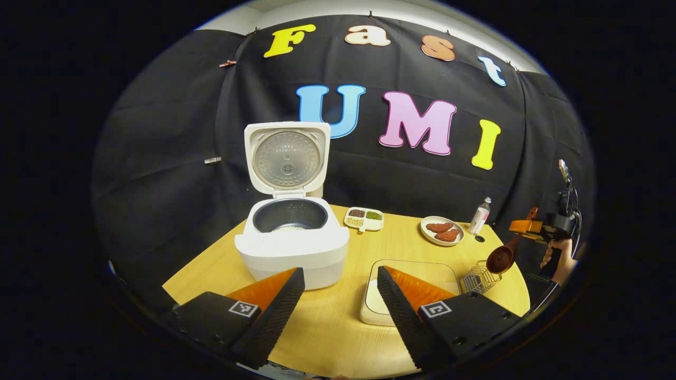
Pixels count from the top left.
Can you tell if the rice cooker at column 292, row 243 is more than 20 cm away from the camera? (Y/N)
Y
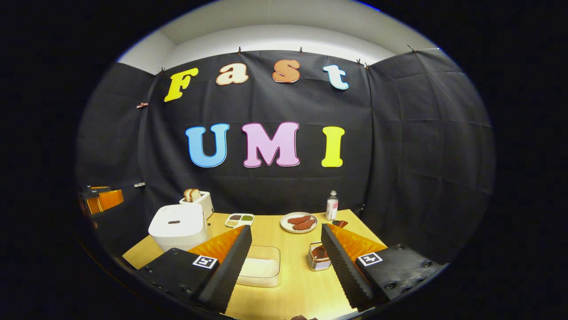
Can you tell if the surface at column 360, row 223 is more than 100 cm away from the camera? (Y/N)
N
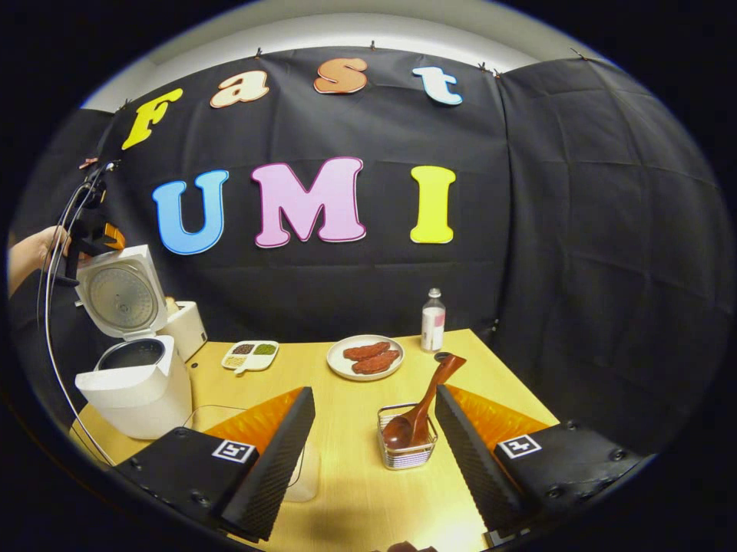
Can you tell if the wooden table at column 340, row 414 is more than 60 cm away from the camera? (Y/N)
N
